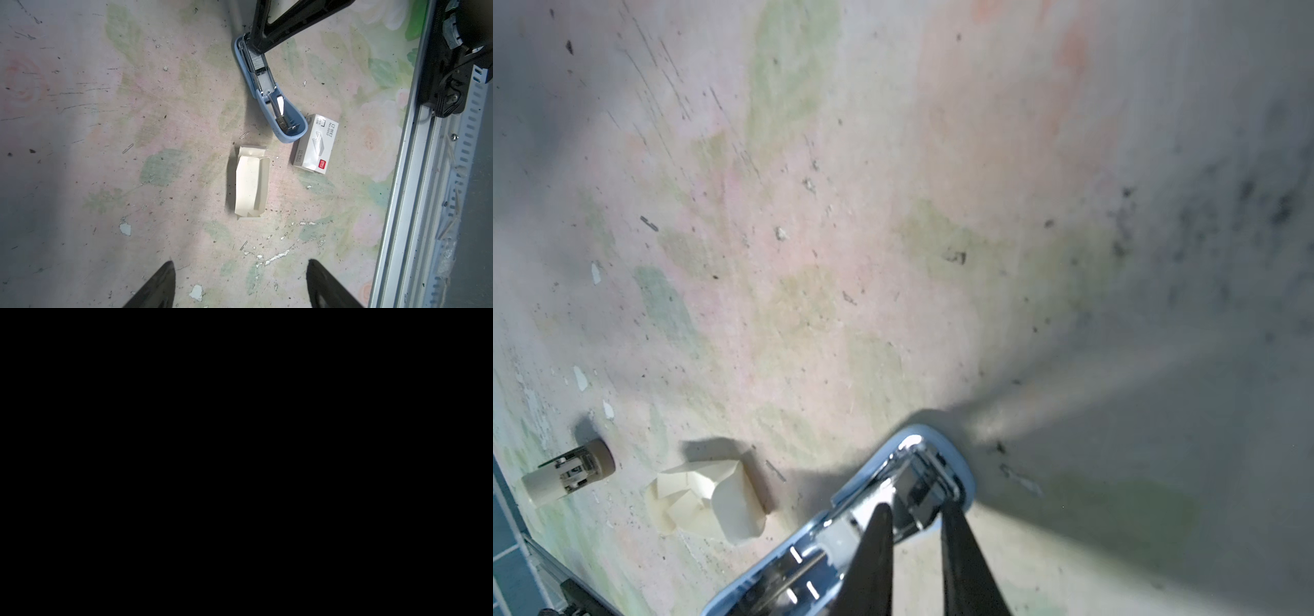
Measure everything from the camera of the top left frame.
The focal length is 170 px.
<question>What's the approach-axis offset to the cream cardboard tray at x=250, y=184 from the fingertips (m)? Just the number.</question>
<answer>0.10</answer>
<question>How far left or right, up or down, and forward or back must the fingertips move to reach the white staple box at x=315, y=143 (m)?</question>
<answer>0.08 right, 0.03 up, 0.11 forward</answer>
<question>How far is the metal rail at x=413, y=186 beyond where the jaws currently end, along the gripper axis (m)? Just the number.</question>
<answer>0.14</answer>
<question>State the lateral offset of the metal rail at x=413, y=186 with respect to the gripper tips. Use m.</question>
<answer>0.24 right</answer>
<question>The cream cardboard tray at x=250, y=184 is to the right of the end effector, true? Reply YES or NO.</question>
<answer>YES</answer>
